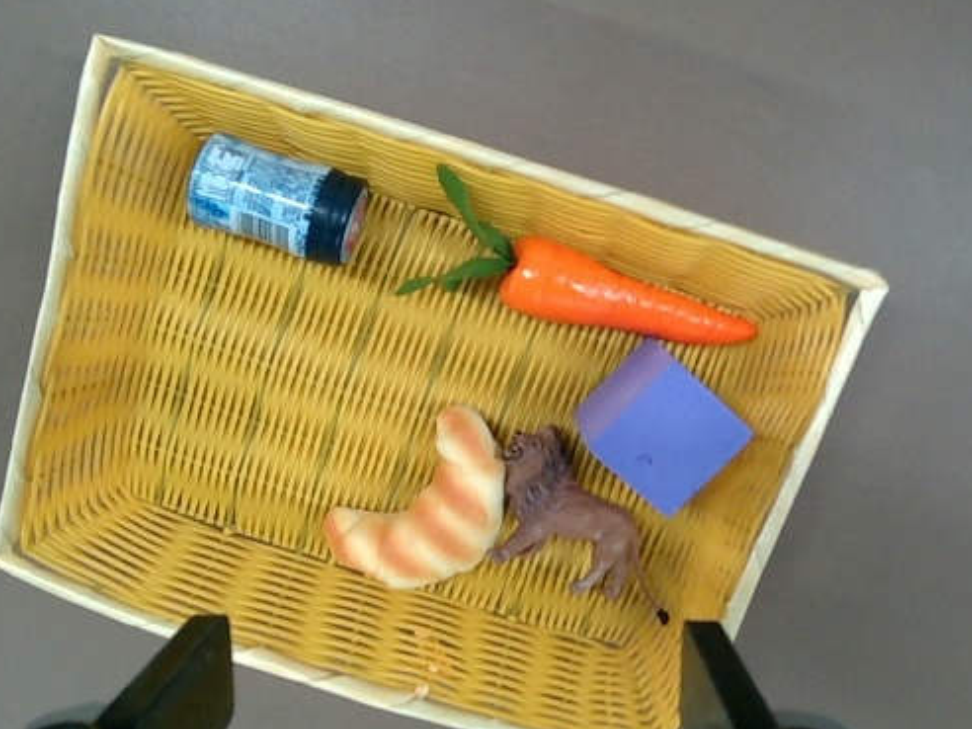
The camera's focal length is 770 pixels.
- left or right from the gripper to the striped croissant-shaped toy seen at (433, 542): left
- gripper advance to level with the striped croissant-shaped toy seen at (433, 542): 0.247 m
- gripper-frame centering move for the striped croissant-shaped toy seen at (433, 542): 0.031 m left / 0.069 m down
